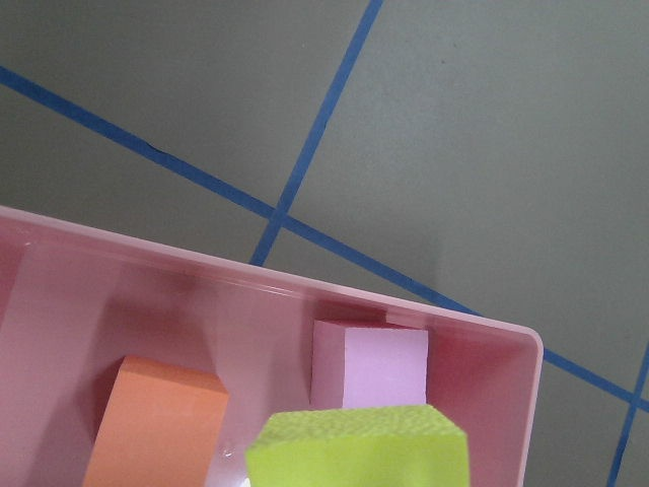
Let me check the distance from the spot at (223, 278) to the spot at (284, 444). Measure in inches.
Straight line: 8.5 in.
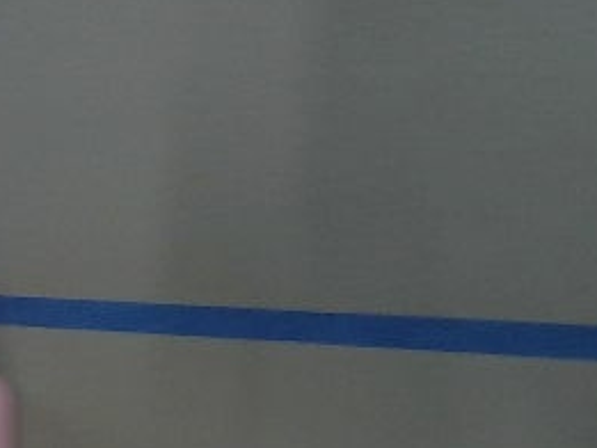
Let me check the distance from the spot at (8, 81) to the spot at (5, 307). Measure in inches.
Straight line: 3.2 in.
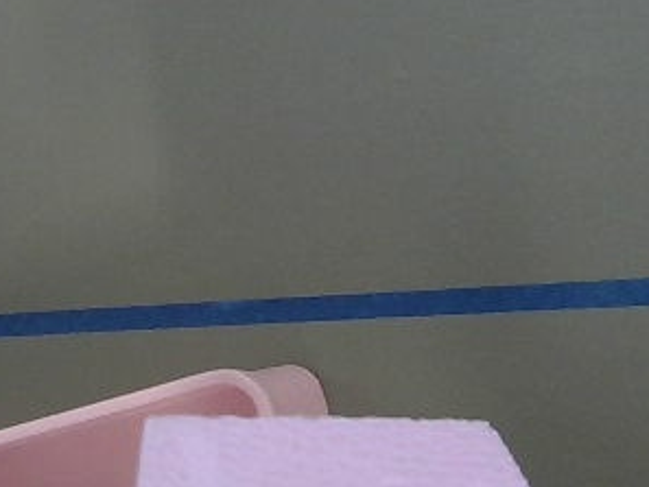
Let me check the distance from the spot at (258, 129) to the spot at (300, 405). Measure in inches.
Straight line: 4.5 in.
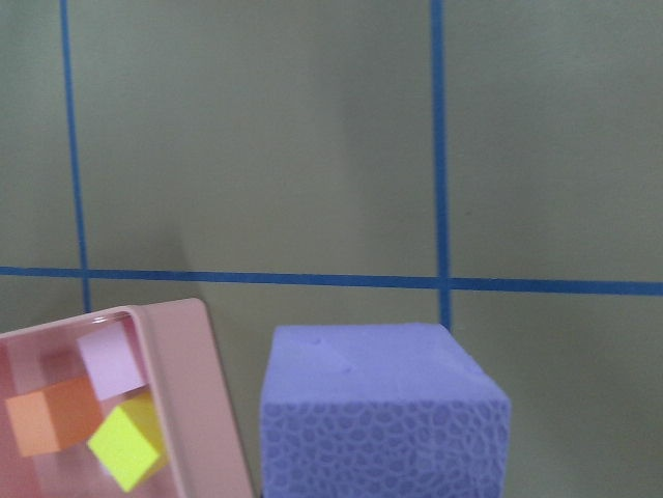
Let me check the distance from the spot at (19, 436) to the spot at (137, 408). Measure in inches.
Straight line: 6.1 in.
